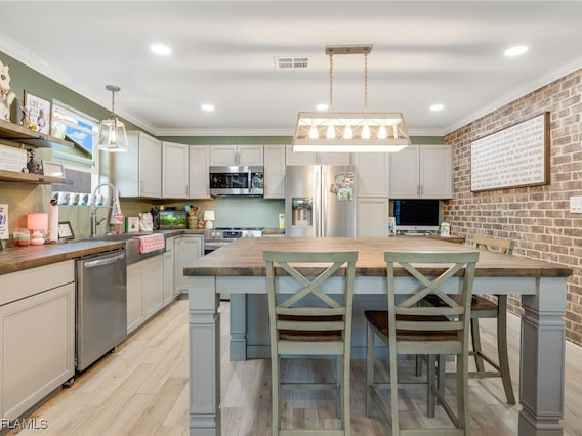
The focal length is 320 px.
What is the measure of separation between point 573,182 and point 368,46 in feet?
6.82

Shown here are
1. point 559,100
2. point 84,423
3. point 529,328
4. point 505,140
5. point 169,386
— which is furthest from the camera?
point 505,140

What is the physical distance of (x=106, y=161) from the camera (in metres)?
3.88

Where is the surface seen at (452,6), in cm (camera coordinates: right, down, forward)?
(100, -131, 191)

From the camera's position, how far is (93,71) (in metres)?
2.97

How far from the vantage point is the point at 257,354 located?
261 cm

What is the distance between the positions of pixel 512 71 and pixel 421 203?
2.39 meters

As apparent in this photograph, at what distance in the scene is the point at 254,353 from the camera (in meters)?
2.62

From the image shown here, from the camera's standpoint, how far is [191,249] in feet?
14.9

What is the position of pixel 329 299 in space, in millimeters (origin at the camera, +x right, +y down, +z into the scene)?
(177, 370, 1424)

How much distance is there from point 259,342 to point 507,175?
10.3 feet

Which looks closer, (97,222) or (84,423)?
(84,423)

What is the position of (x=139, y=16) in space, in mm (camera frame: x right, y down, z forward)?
(-991, -1326, 2124)

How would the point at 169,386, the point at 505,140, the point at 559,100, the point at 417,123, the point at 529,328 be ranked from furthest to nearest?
the point at 417,123 → the point at 505,140 → the point at 559,100 → the point at 169,386 → the point at 529,328

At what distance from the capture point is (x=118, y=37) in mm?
2383

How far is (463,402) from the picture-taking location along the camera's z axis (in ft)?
4.79

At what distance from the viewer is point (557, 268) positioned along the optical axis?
1.48m

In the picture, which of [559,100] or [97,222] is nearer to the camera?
[559,100]

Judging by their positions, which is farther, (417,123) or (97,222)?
(417,123)

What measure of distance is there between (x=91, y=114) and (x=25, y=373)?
271 centimetres

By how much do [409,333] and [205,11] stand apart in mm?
2289

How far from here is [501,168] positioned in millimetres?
3474

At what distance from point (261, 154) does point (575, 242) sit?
3.82 metres
